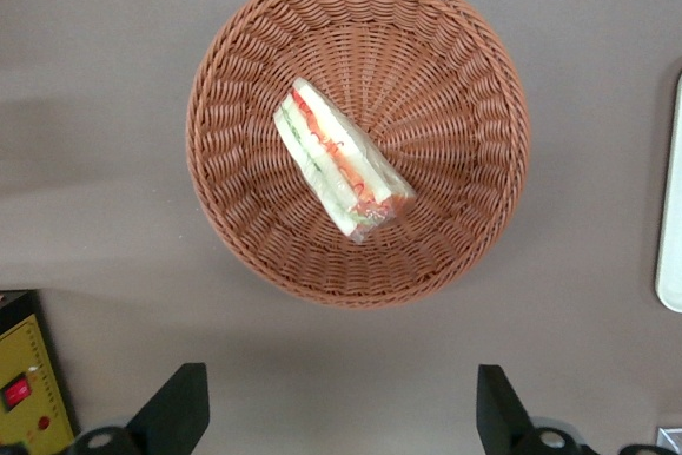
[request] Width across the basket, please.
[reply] Approximately 28.5 centimetres
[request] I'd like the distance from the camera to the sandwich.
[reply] Approximately 34.4 centimetres
